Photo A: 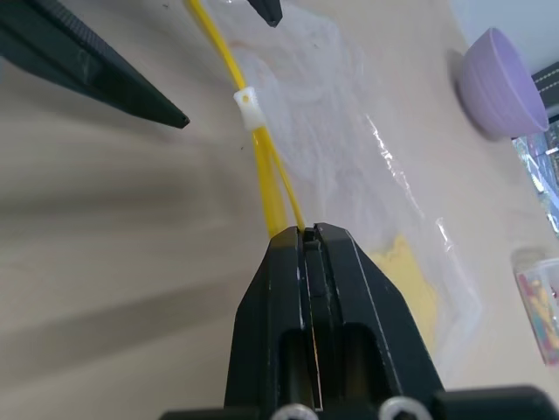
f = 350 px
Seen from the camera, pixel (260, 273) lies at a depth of 7.3 centimetres.
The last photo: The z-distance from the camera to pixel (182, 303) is 12.2 centimetres.
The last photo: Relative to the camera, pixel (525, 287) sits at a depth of 33.4 centimetres.
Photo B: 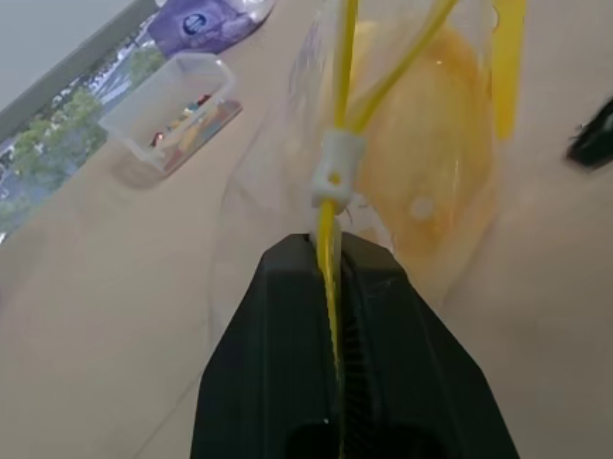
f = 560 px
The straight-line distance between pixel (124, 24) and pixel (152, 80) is 24.8 centimetres.
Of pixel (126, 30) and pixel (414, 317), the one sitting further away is pixel (126, 30).
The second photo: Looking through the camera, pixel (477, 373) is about 6.8 centimetres away.
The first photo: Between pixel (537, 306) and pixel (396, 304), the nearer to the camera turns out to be pixel (396, 304).
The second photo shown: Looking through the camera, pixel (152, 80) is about 50.1 centimetres away.
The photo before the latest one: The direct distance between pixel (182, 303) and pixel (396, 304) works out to 8.2 centimetres.
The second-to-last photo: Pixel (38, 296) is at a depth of 9.9 centimetres.
